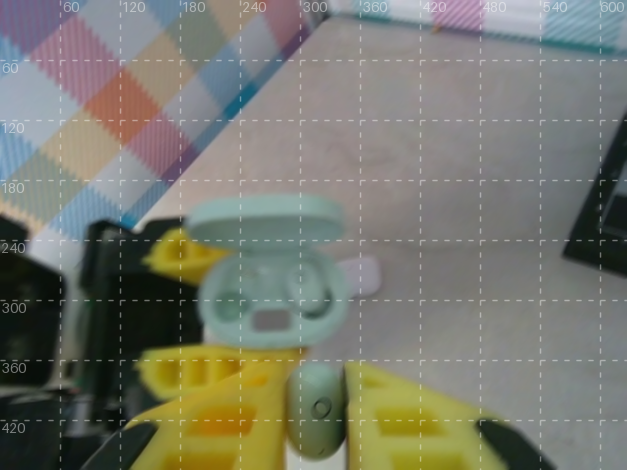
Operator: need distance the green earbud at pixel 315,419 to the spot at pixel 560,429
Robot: Between the green earbud at pixel 315,419 and the spot at pixel 560,429, the distance is 33.6 centimeters.
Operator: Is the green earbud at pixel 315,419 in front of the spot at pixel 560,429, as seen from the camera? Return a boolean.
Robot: True
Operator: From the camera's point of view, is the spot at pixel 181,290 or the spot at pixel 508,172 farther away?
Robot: In terms of distance to the camera, between the spot at pixel 508,172 and the spot at pixel 181,290 the larger belongs to the spot at pixel 508,172.
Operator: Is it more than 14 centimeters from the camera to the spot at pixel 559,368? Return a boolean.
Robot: True
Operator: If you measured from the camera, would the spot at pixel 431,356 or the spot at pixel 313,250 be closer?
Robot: In the depth comparison of the spot at pixel 431,356 and the spot at pixel 313,250, the closer one is the spot at pixel 313,250.
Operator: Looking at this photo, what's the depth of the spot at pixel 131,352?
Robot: The distance from the camera to the spot at pixel 131,352 is 17.0 centimeters.
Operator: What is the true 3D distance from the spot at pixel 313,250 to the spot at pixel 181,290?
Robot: A string stretched from the spot at pixel 313,250 to the spot at pixel 181,290 would measure 8.2 centimeters.
